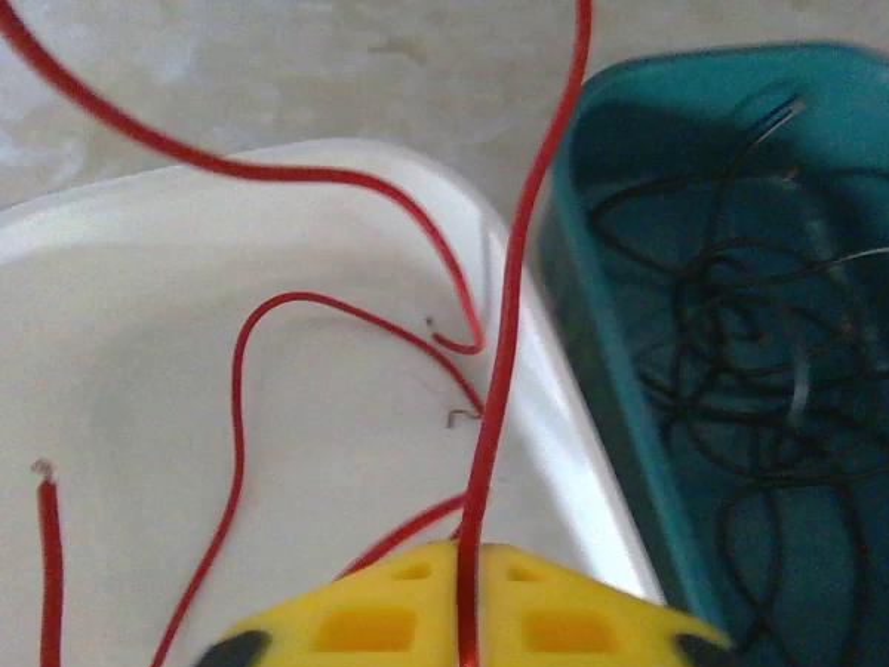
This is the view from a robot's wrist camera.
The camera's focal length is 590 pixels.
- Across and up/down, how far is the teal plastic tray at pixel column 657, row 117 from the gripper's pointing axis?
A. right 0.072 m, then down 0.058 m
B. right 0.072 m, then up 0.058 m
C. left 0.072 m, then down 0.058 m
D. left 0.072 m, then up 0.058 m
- B
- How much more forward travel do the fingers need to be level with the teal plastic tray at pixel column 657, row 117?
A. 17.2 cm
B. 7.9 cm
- A
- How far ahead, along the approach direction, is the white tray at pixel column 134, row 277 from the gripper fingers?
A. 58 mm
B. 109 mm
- B
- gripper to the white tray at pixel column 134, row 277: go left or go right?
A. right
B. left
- B
